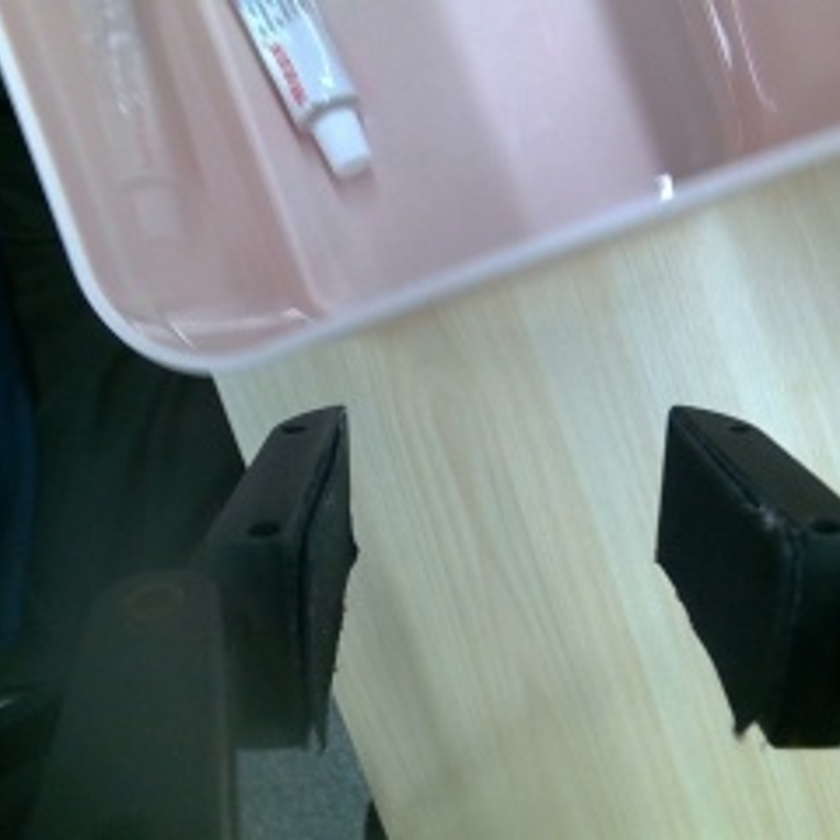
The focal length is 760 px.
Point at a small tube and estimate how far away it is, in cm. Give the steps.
Location: (299, 64)
Endpoints: (281, 94), (340, 64)
Span in the image = √((340 − 281)² + (94 − 64)²) = 66 px
True span ≈ 2.1 cm
Depth = focal length × true span / span in the image = 760 × 2.1 / 66 = 24.2 cm
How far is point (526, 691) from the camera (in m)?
0.271
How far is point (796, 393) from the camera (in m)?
0.248
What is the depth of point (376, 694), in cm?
27.7
